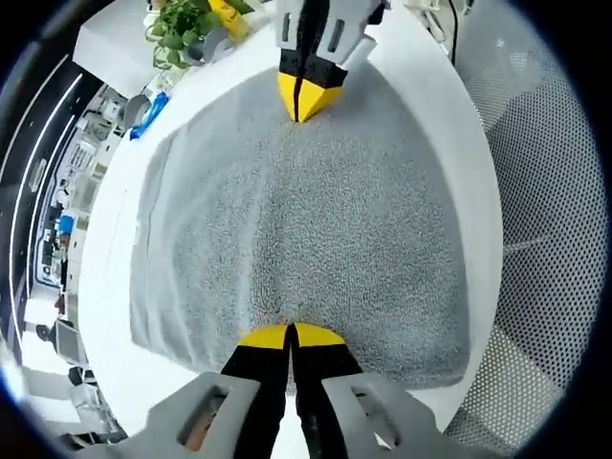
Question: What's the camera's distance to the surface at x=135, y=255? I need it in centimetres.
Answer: Depth: 22.3 centimetres.

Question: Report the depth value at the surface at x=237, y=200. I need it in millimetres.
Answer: Somewhere near 159 millimetres.

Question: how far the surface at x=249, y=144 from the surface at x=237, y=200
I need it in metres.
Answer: Roughly 0.058 metres in a straight line.

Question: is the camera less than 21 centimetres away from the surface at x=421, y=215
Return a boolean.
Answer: True

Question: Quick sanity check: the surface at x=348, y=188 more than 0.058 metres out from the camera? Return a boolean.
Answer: True

